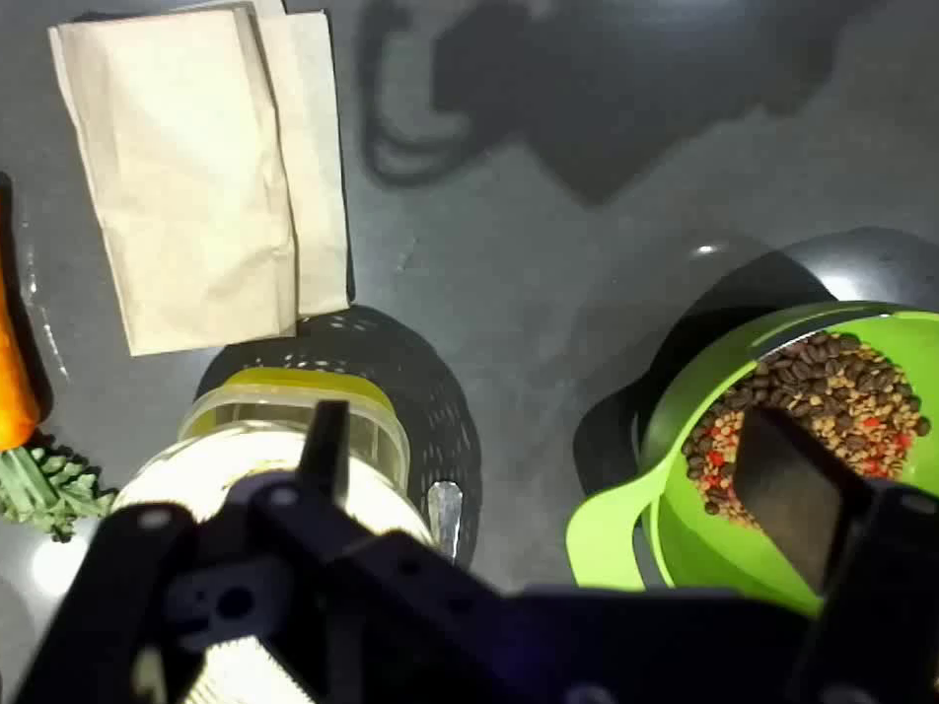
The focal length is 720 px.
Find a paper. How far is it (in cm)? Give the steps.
Position in the image: (204, 124)
Edge pixels: (91, 191), (338, 160)
Span in pixels = √((338 − 91)² + (191 − 160)²) = 249 px
Actual span ≈ 12.7 cm
Depth = focal length × actual span / span in pixels = 720 × 12.7 / 249 = 36.7 cm
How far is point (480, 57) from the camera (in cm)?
35.7
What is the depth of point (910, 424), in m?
0.39
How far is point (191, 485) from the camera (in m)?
0.27
